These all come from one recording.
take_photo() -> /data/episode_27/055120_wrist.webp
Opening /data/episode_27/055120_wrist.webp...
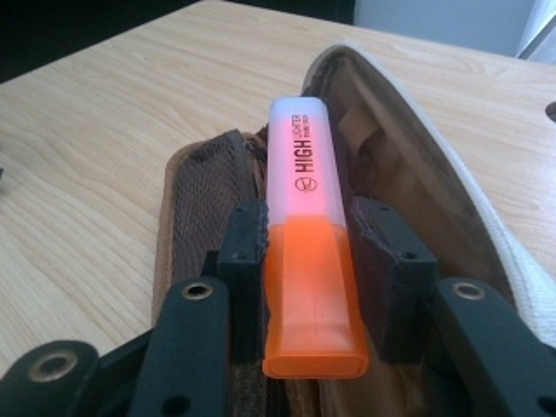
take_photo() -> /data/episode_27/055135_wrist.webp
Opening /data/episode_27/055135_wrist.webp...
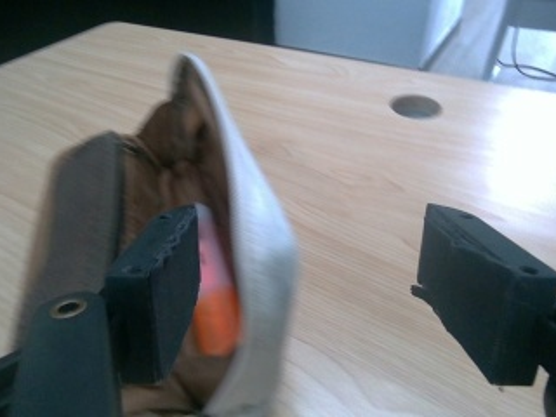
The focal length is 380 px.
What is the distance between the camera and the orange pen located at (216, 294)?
About 21.4 centimetres.
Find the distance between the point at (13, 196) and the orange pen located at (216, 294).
About 22.1 centimetres.
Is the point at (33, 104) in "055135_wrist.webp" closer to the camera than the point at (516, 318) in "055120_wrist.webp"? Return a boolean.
False
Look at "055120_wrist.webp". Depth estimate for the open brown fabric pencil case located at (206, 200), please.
About 20.0 centimetres.
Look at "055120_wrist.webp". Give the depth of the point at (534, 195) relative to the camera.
About 25.3 centimetres.
